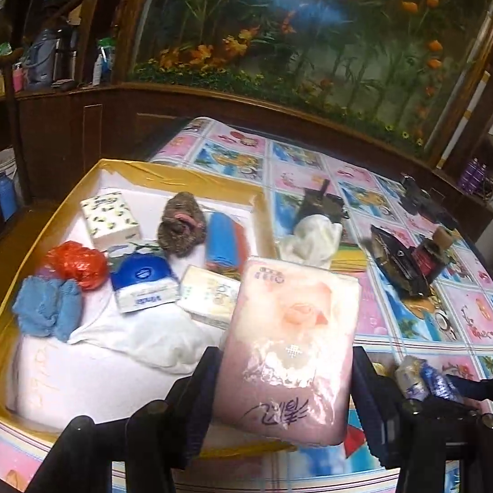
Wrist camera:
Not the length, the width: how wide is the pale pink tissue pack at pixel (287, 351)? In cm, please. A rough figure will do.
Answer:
Around 5 cm across.
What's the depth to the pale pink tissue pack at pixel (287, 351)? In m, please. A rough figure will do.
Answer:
0.10 m or so.
